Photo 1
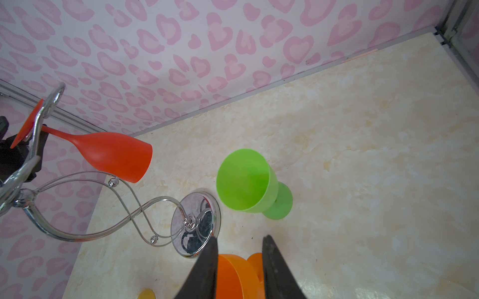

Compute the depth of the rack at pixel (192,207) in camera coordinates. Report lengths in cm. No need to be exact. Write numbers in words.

Forty-three centimetres

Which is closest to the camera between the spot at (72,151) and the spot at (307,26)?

The spot at (307,26)

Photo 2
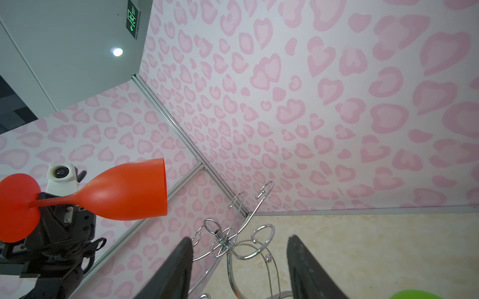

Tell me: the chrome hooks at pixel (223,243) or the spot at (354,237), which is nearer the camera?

The chrome hooks at pixel (223,243)

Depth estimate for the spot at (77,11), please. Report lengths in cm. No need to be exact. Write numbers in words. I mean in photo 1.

Thirty-eight centimetres

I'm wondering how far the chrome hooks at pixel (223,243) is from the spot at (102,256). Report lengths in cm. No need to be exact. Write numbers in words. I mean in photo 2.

Sixty-five centimetres

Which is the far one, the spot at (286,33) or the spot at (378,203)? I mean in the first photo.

The spot at (286,33)

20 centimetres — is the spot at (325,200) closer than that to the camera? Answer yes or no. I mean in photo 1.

No

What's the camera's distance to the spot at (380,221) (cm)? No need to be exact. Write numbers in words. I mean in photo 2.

Forty-six centimetres

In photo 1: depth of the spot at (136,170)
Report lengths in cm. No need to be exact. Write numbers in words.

Thirty-two centimetres

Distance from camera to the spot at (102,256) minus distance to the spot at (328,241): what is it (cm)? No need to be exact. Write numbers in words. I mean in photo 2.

Eleven centimetres

